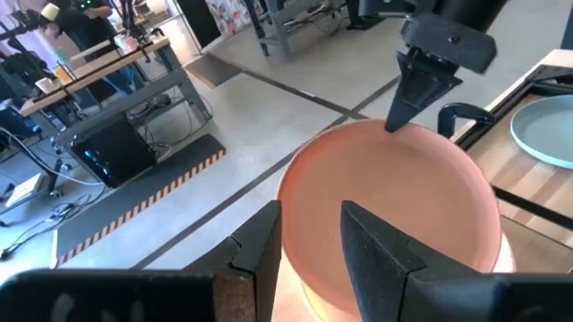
Q1. What side-to-side motion aligns the claw with the plate at pixel (393,206)? Answer in centimetres. Leave out the unit. Positive means left.
A1. -8.8

Q2. Distance from the jaw tips to the plate at pixel (393,206) along the approach axis? Answer in centimetres. Leave out the unit.
A2. 14.5

